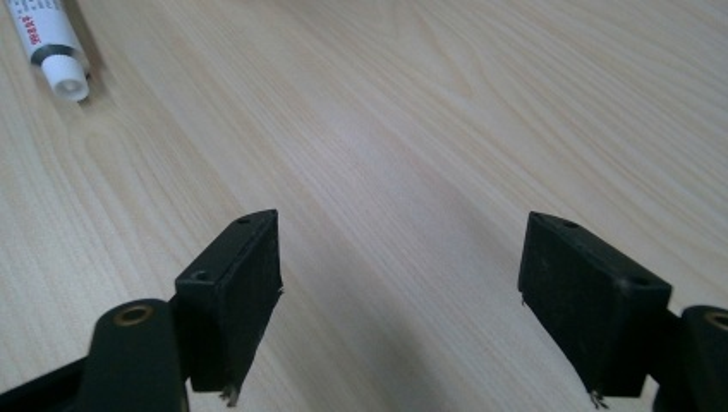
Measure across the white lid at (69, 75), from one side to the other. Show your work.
Actual size: about 1.6 cm
Edges: (50, 85), (83, 68)
Apparent size = sqrt((83 - 50)^2 + (85 - 68)^2) = 37 px
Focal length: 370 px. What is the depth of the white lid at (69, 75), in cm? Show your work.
Depth = focal length * actual size / apparent size = 370 * 1.6 / 37 = 16.0 cm
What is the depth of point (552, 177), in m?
0.19
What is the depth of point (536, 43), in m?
0.23
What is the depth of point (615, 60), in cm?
22.5
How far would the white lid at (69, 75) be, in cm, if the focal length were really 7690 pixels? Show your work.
Depth = focal length * actual size / apparent size = 7690 * 1.6 / 37 = 332.5 cm
